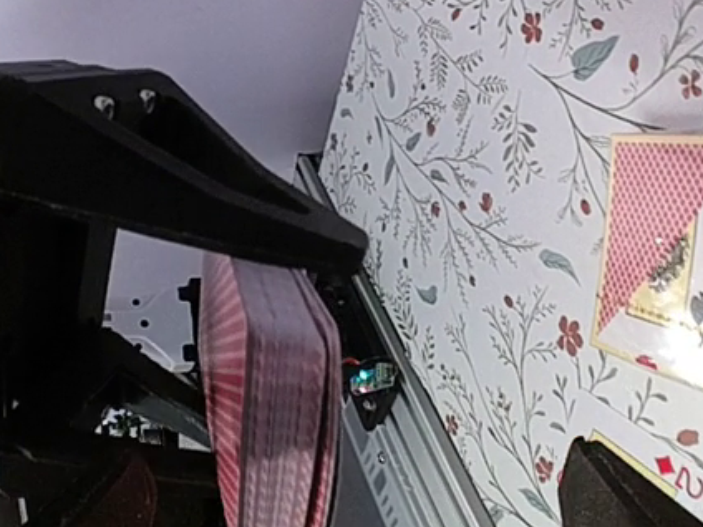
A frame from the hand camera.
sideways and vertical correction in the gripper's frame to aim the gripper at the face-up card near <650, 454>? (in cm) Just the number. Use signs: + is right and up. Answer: [+13.1, -10.1]
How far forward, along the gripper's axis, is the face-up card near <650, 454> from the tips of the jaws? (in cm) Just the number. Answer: 7.3
